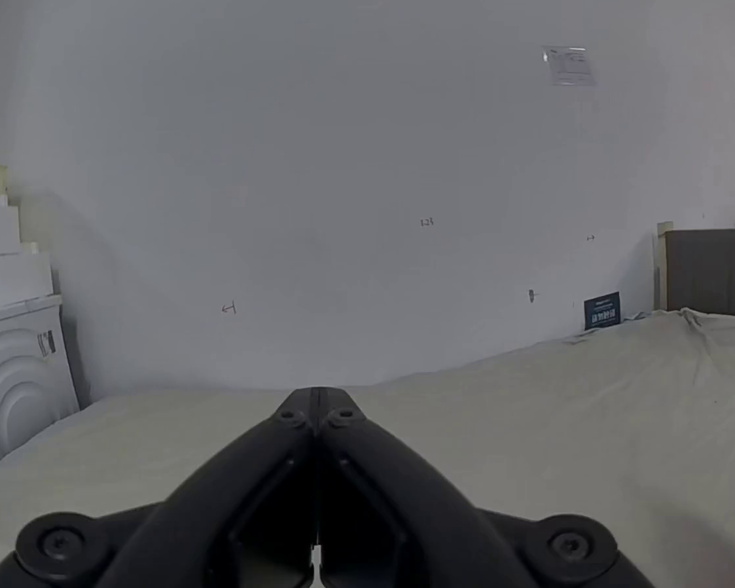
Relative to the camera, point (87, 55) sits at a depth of 931mm.
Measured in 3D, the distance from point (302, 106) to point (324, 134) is 119mm.
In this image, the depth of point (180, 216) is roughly 1069mm.
